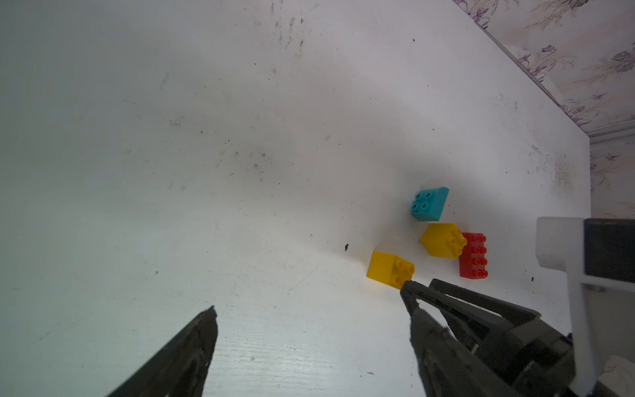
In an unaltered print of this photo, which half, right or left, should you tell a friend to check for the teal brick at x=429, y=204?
Right.

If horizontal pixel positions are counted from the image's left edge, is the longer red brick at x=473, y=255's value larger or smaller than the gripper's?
Larger.

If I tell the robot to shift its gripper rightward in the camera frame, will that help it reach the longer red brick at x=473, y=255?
Yes.

